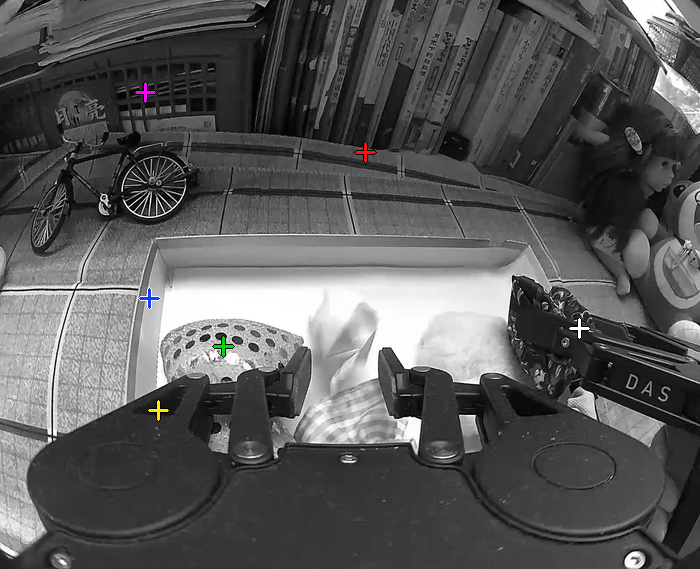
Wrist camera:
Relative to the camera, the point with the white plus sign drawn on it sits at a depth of 117 millimetres.
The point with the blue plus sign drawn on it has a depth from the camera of 172 millimetres.
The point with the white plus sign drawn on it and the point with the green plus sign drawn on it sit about 166 millimetres from each other.
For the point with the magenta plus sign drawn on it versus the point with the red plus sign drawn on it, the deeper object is the point with the red plus sign drawn on it.
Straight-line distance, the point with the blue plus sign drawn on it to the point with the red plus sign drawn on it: 247 millimetres.
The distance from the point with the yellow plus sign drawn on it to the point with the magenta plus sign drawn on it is 283 millimetres.
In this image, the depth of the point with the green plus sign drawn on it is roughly 149 millimetres.
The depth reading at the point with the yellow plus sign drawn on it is 75 millimetres.
